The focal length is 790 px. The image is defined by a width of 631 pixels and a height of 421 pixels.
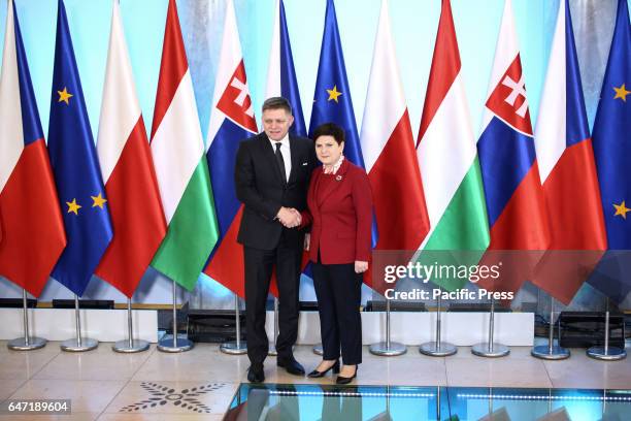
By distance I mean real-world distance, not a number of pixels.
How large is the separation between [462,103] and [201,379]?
2.12 metres

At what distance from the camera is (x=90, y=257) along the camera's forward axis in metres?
4.66

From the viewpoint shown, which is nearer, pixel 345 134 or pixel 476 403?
pixel 476 403

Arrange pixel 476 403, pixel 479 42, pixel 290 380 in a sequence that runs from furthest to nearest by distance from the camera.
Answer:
1. pixel 479 42
2. pixel 290 380
3. pixel 476 403

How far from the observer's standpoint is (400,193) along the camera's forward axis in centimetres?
455

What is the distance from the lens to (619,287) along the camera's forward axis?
463cm

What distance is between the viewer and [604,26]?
4.69m

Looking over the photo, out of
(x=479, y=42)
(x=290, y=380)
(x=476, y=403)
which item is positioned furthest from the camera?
(x=479, y=42)

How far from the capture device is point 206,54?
4820 mm

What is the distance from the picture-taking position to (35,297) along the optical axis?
4.84 m

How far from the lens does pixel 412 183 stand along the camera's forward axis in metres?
4.54

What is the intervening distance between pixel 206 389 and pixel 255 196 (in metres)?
1.03

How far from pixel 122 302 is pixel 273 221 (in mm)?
1742

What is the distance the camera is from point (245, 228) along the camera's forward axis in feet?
13.6

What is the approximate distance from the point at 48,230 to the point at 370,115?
2.01 metres

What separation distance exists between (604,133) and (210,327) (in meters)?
2.61

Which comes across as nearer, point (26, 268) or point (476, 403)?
point (476, 403)

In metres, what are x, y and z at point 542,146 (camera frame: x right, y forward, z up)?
(1.31, 4.52, 0.37)

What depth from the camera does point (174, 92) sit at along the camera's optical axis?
179 inches

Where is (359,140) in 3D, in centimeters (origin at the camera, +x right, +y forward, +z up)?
(26, 458, 41)

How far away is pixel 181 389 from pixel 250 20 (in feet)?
7.49

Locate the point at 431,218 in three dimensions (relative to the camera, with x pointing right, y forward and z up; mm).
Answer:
(679, 4602, -45)
